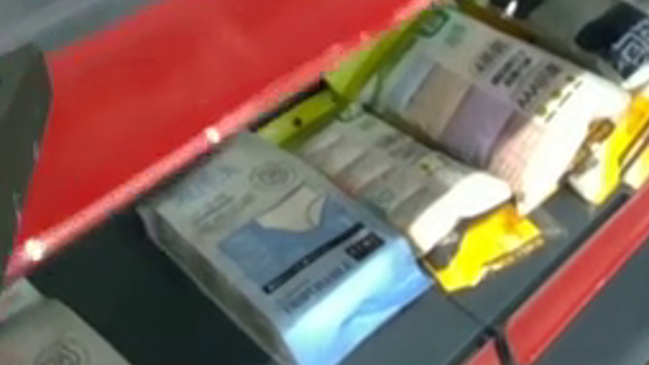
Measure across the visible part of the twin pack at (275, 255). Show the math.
Actual span ≈ 12.4 cm
Edges: (224, 307), (340, 192)
Apparent span = sqrt((340 - 224)^2 + (307 - 192)^2) = 163 px
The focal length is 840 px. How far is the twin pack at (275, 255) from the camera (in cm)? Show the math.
Depth = focal length * actual span / apparent span = 840 * 12.4 / 163 = 63.9 cm
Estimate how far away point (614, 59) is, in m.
0.686
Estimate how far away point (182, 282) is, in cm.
65.8
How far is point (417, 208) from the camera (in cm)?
63.8
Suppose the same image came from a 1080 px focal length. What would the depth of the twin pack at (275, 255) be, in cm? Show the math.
Depth = focal length * actual span / apparent span = 1080 * 12.4 / 163 = 82.2 cm
